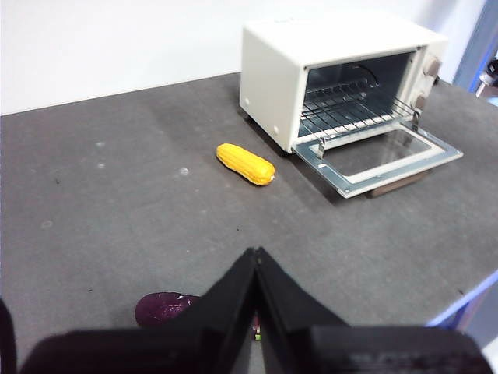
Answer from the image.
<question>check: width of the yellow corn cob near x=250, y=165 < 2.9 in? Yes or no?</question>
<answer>yes</answer>
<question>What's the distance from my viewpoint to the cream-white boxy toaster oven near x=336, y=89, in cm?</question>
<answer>82.3 cm</answer>
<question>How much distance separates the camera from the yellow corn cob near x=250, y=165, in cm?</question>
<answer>61.8 cm</answer>
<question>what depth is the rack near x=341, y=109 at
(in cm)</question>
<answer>81.6 cm</answer>
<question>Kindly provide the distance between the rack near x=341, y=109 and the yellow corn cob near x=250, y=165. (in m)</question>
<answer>0.319 m</answer>
